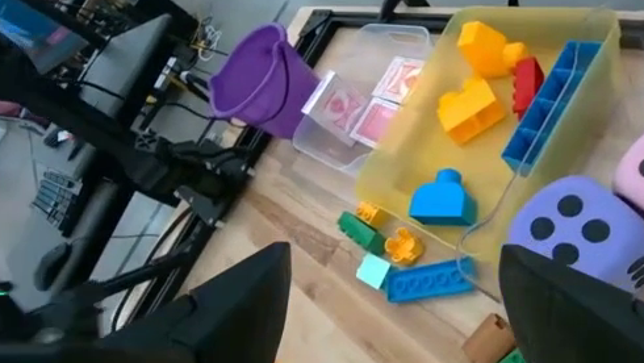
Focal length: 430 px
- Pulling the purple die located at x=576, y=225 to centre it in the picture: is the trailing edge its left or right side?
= right
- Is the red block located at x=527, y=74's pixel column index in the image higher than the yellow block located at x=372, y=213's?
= yes
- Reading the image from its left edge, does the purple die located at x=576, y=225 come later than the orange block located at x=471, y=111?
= yes
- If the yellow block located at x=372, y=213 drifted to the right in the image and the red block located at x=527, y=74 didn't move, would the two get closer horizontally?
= yes
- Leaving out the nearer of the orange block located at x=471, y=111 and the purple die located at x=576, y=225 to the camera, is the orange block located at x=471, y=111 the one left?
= yes
